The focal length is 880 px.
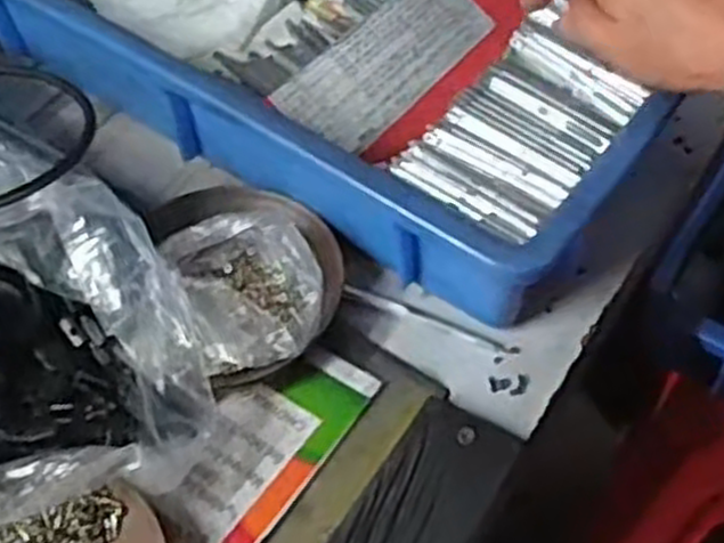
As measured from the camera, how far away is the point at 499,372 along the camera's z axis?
410 millimetres

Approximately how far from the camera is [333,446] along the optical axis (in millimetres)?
391

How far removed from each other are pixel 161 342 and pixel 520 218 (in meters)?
0.179

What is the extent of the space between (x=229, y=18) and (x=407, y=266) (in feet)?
0.735

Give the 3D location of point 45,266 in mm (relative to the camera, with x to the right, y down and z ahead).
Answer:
(-142, -2, 407)

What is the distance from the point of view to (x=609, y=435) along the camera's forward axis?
1.092 m

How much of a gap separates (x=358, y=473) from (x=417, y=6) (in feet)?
0.916

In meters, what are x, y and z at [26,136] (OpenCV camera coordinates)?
(-0.169, -0.069, 0.455)

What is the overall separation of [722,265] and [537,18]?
0.203 meters

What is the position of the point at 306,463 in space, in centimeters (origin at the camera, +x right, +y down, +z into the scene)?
(-2.4, 8.4, 38.7)

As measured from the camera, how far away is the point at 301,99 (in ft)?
1.540

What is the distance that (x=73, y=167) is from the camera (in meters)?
0.412

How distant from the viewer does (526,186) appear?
1.454ft

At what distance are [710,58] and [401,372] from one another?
0.193 m

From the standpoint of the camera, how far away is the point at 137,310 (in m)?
0.396

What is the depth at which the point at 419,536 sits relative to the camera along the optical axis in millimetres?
360

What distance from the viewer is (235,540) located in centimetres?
36.8
